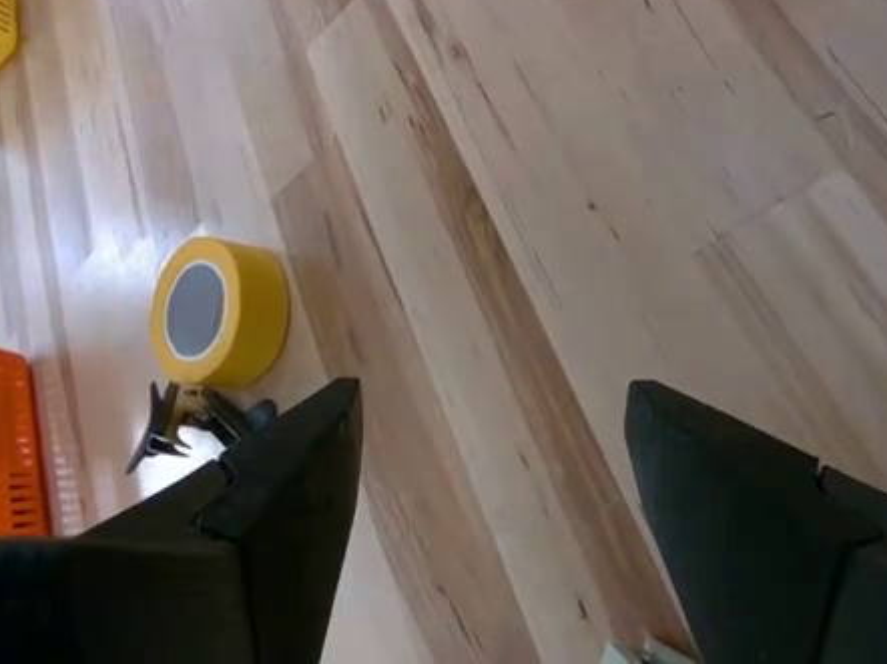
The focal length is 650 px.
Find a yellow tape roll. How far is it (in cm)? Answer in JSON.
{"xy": [221, 301], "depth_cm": 25.5}
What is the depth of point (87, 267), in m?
0.372
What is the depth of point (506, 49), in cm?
22.0
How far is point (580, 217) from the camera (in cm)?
19.7
